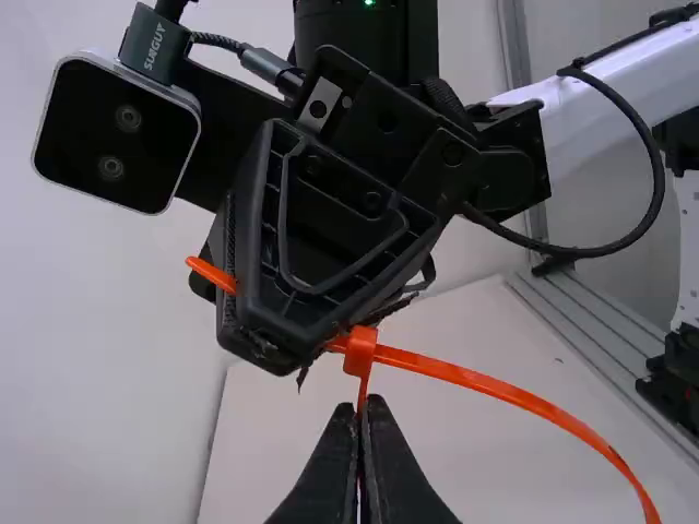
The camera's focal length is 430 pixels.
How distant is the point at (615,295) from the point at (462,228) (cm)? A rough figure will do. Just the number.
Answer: 49
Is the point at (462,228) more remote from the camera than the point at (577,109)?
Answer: yes
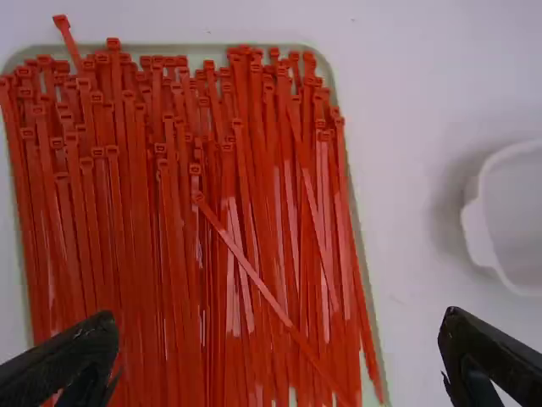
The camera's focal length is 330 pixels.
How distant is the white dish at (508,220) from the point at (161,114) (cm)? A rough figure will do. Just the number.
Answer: 37
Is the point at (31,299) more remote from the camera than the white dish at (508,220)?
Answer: no
